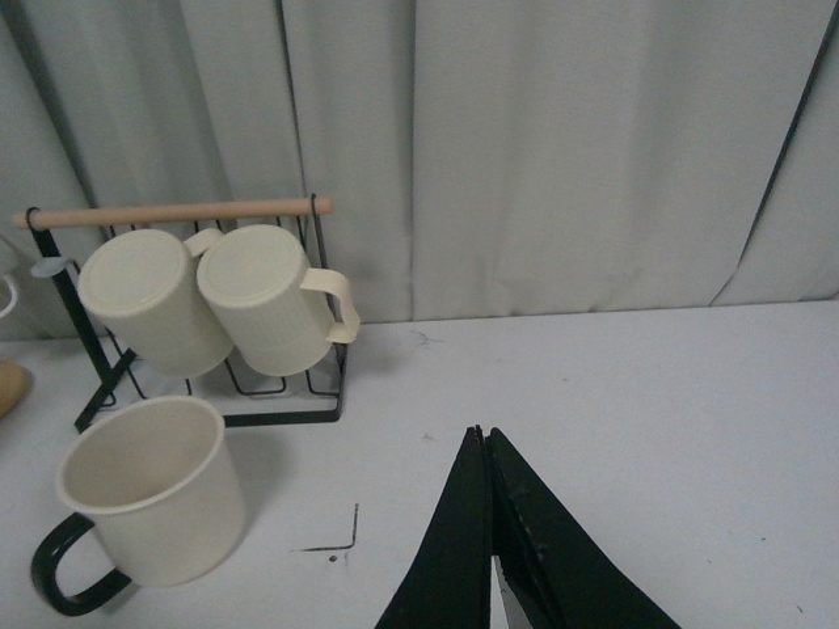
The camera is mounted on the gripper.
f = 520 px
The physical width of the small white mug located at [260, 287] comes out to 8 centimeters.
The true length of the small white mug located at [260, 287], not its pixel size, is 12 centimeters.
Seen from the camera, the cup located at [147, 477] lies at a depth of 36 centimeters.
